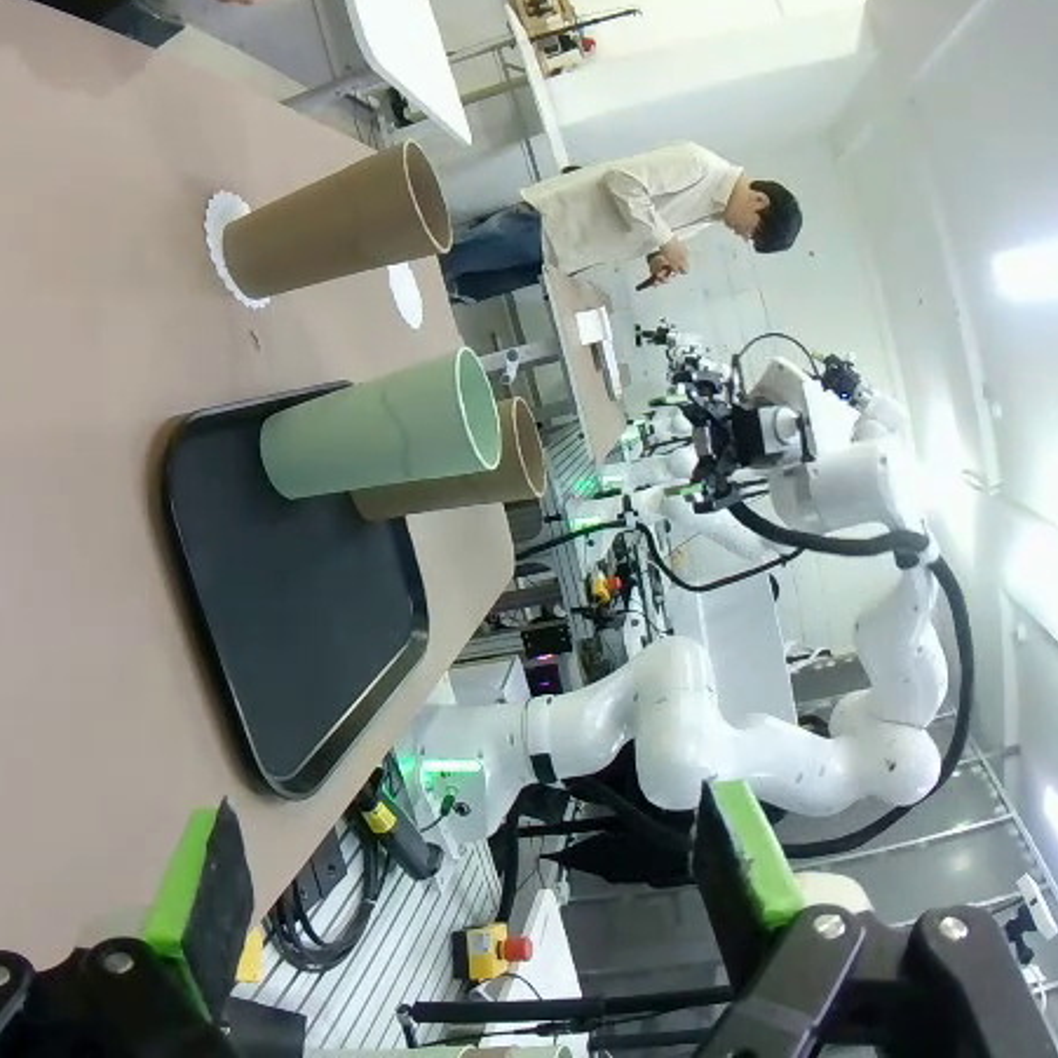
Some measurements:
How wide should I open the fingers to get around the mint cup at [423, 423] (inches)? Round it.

approx. 3 inches

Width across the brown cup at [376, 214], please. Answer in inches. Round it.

approx. 3 inches

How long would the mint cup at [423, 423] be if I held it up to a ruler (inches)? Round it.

approx. 7 inches

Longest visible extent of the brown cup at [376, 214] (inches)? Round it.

approx. 7 inches

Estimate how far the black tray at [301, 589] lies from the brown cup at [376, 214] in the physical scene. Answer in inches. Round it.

approx. 11 inches

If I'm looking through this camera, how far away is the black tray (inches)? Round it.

approx. 24 inches

